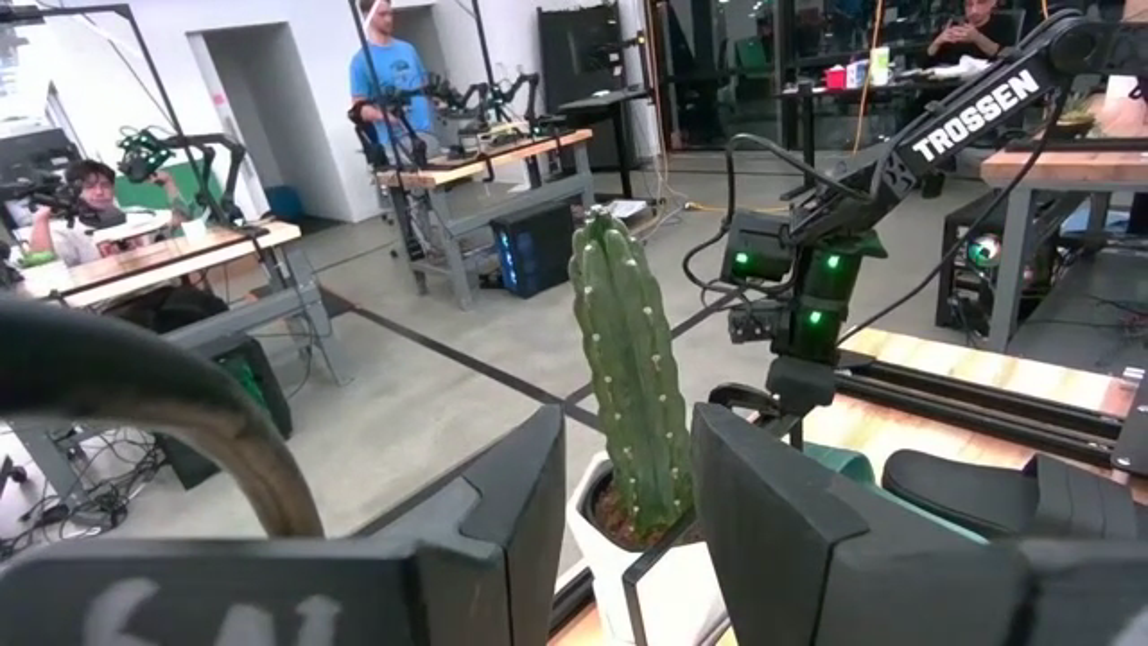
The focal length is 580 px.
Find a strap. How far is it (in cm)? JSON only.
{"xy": [1086, 508], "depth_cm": 49.4}
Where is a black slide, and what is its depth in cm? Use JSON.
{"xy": [1050, 501], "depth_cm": 50.6}
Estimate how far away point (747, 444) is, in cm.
8.3
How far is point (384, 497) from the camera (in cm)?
218.9
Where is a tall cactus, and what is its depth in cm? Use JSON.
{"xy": [619, 313], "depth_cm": 39.3}
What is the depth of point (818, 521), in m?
0.062
